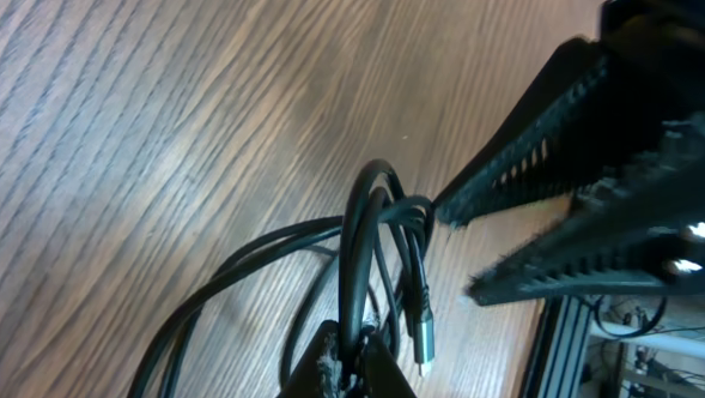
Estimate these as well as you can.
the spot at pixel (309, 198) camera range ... 26.1 centimeters
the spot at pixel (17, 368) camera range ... 17.9 centimeters
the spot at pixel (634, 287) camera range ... 12.8 centimeters
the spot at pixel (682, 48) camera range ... 11.6 centimeters
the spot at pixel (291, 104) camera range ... 25.7 centimeters
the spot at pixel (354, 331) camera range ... 8.6 centimeters
